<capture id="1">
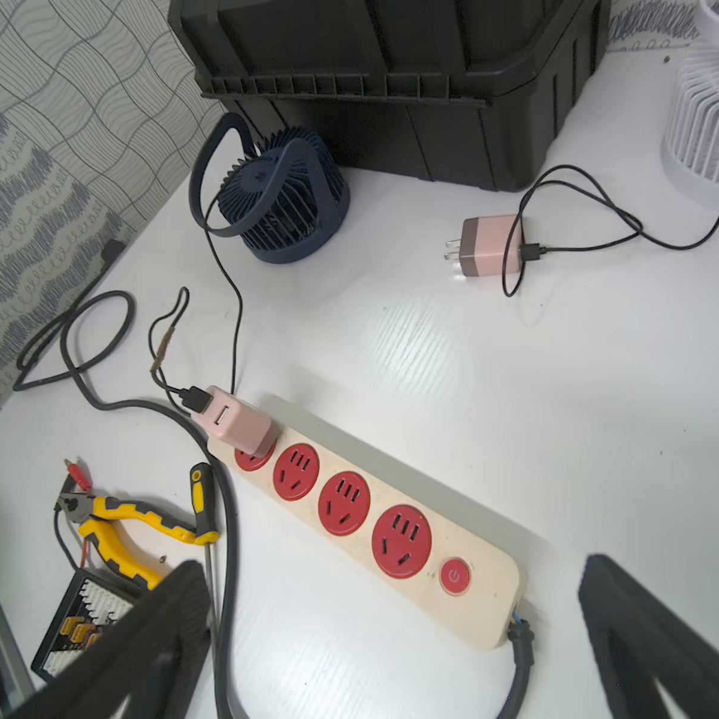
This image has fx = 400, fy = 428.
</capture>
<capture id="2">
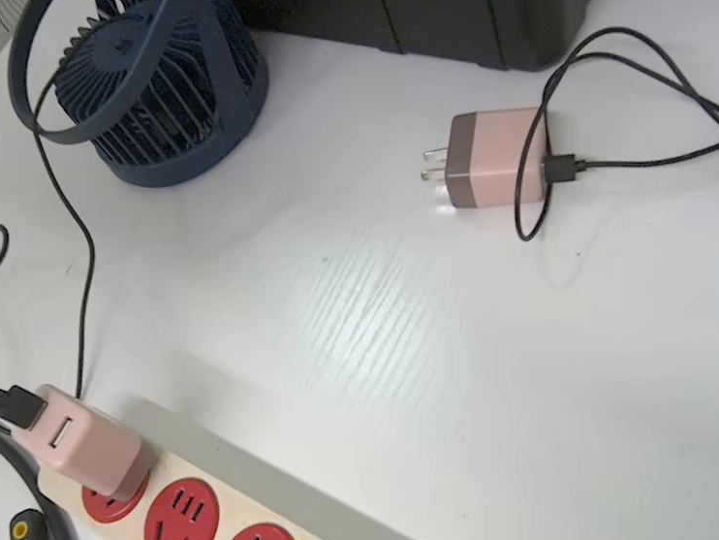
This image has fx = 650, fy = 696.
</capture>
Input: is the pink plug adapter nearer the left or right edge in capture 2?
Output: left
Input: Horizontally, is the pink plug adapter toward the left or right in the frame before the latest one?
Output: left
